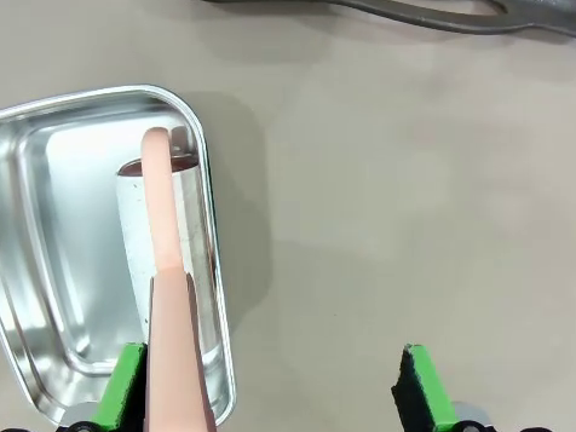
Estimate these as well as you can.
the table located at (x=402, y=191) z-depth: 25.1 centimeters.
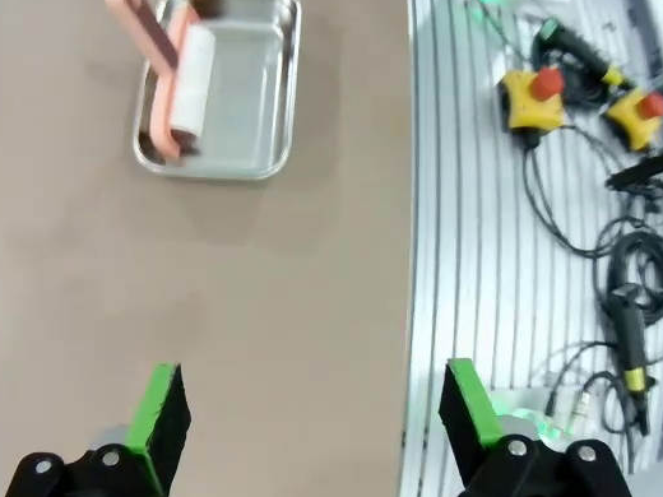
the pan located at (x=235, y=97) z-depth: 40.8 centimeters.
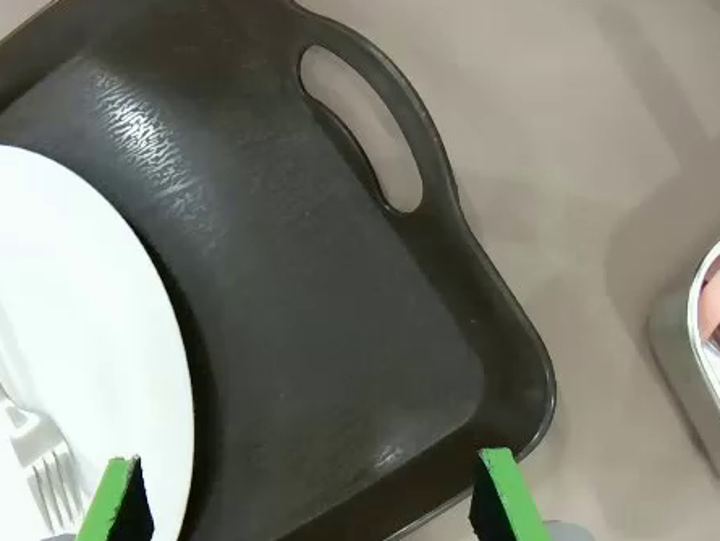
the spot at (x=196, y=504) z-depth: 22.3 centimeters.
